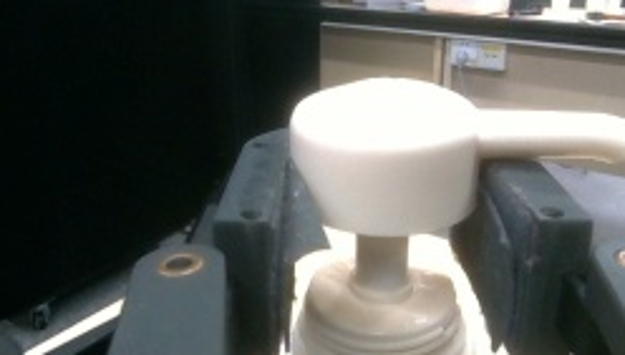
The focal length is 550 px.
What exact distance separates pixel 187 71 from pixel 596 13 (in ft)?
3.868

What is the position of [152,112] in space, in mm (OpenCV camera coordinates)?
(-426, -177, 1464)

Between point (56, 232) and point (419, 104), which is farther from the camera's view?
point (56, 232)

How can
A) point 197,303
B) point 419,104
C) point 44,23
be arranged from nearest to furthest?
point 197,303, point 419,104, point 44,23

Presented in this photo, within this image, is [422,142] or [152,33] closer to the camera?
[422,142]

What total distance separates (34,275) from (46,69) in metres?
0.505

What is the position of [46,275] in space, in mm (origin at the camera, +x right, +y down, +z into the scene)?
(-652, 239, 1379)

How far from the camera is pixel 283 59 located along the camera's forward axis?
1470 millimetres

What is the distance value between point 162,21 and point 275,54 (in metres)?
0.306

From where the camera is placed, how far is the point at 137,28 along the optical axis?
1354 mm

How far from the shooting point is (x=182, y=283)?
0.224 ft

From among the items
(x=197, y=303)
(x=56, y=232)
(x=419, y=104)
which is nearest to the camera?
(x=197, y=303)

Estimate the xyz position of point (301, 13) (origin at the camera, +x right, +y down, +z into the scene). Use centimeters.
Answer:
(-2.8, -42.3, 138.4)

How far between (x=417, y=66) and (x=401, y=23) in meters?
0.564

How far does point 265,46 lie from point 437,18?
1.667 feet

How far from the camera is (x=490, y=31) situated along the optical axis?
1.119 meters

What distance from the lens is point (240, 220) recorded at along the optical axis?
0.075 meters

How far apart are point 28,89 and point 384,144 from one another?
51.04 inches

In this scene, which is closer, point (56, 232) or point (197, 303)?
point (197, 303)

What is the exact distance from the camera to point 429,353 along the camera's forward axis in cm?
8.9

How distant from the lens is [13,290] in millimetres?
1327

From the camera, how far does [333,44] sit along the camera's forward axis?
1963 millimetres

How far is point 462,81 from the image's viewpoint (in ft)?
5.578
